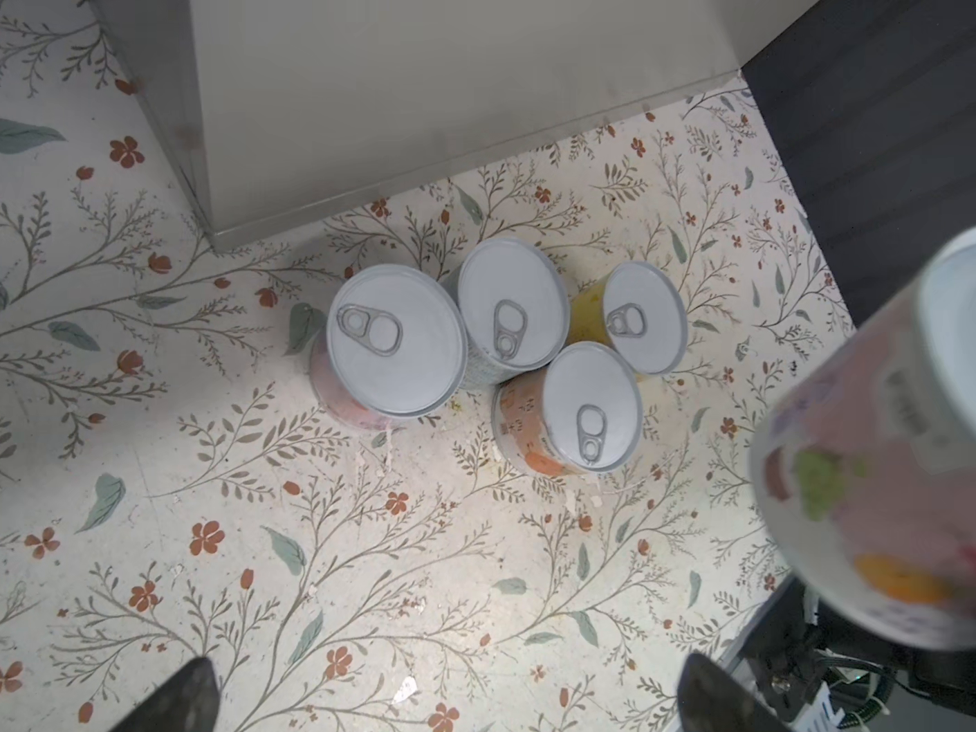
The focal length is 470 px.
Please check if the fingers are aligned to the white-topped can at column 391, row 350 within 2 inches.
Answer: Yes.
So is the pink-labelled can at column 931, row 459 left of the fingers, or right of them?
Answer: Right.
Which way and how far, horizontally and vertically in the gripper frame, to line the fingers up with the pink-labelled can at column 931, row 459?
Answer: Right by 3.6 inches and up by 1.7 inches.
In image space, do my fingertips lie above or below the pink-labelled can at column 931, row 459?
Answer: Below.
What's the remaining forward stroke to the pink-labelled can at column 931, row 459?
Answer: Around 0.4 inches.
